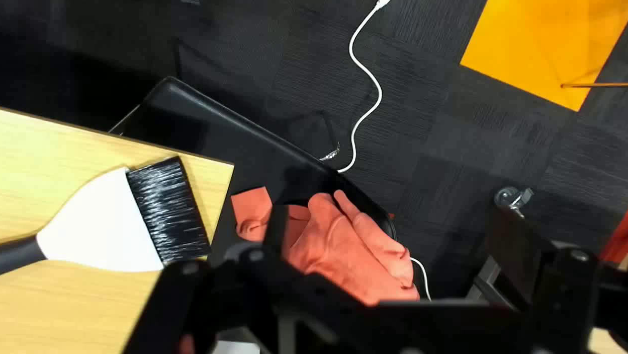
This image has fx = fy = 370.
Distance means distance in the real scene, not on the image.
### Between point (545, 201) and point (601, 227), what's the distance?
0.46m

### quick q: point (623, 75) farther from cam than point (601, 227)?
No

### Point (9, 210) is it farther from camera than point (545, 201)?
No

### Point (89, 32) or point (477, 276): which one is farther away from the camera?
Point (477, 276)

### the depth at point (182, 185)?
0.47m

